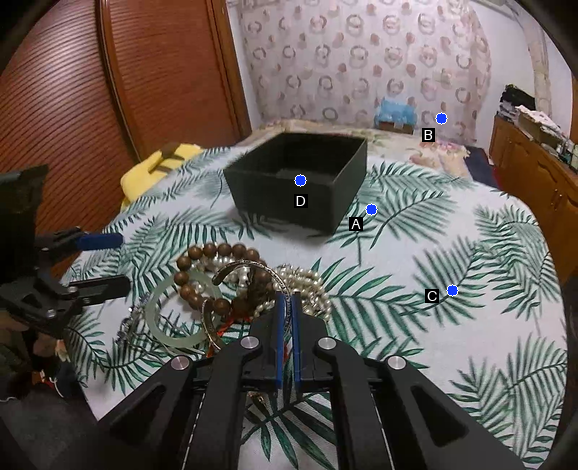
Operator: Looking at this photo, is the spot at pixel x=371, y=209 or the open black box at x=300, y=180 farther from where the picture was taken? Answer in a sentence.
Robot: The spot at pixel x=371, y=209 is farther.
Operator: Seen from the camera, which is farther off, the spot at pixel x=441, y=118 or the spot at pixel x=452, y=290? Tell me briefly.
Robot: Looks like the spot at pixel x=441, y=118.
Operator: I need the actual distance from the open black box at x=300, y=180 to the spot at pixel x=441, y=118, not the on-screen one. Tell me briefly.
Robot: Roughly 207 cm in a straight line.
